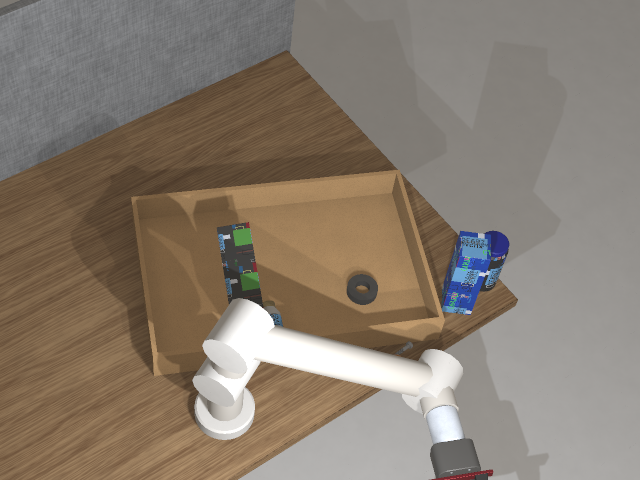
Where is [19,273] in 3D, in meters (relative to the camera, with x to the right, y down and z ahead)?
(-0.635, 0.071, 2.479)

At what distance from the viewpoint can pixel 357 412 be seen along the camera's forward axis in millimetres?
3053

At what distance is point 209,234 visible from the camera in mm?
2578

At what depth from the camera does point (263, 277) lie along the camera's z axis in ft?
8.287

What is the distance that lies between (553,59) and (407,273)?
1574 millimetres

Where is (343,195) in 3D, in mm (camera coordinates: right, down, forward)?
(53, -101, 2662)

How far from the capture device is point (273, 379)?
94.04 inches

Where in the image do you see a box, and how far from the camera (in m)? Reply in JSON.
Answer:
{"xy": [239, 263], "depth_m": 2.394}

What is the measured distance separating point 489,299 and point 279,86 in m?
0.750

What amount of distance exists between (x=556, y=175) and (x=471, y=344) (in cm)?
68.5

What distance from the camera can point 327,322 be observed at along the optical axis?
2.475 m

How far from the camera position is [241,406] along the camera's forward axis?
2.285 metres

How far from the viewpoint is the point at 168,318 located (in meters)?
2.445

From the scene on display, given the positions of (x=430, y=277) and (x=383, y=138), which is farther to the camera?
(x=383, y=138)

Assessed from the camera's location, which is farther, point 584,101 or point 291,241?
point 584,101

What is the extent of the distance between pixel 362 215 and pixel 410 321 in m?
0.337

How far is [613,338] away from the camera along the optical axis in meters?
3.258

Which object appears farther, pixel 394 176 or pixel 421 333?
pixel 394 176
